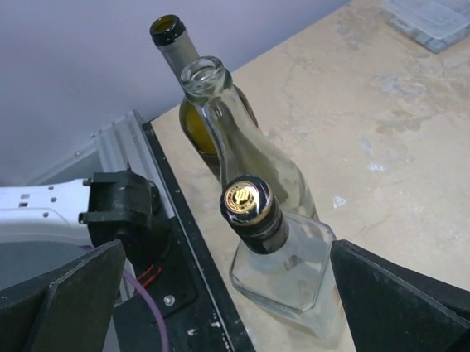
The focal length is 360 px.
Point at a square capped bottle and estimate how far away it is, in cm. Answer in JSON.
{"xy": [273, 244], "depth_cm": 20.6}
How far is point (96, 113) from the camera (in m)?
0.67
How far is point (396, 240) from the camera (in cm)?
41.8
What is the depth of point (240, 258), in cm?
25.5
